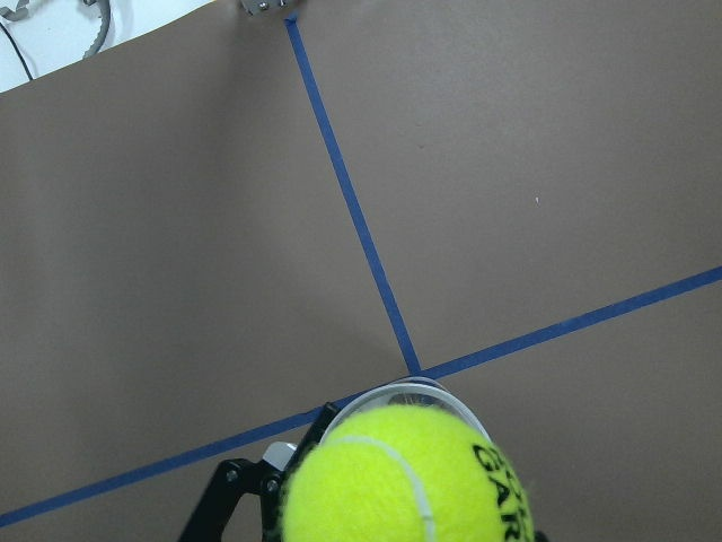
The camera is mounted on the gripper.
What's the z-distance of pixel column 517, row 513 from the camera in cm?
14.1 cm
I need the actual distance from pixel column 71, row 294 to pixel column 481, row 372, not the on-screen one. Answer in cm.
37.2 cm
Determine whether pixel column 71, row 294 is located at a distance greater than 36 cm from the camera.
yep
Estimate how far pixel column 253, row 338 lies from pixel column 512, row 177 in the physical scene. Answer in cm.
26.0 cm
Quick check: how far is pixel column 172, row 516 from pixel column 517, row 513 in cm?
37.7 cm
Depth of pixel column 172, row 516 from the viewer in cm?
43.1 cm
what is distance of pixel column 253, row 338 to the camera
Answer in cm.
44.9 cm
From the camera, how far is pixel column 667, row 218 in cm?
41.9 cm
